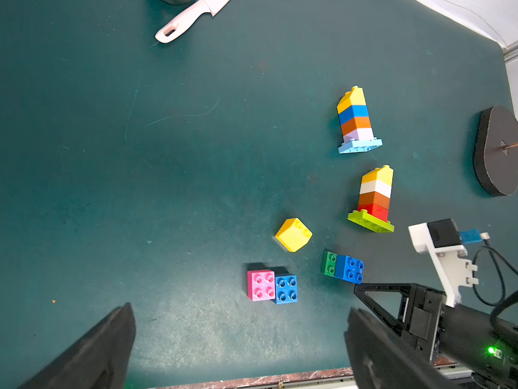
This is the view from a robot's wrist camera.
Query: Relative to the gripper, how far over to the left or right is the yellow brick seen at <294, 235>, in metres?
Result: Right by 0.071 m
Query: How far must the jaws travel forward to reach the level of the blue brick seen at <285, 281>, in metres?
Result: 0.155 m
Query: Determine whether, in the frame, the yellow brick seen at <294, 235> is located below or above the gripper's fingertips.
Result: Above
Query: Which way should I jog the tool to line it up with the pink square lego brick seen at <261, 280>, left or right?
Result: Right
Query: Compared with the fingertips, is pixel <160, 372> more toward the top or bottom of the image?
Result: Bottom
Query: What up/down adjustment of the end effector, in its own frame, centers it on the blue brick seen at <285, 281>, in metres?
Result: Down by 0.140 m
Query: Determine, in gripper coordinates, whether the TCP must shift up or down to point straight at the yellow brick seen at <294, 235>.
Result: Down
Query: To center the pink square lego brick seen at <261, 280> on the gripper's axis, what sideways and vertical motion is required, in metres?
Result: Right by 0.025 m, then down by 0.130 m
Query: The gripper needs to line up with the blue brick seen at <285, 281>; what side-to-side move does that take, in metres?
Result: Right by 0.058 m
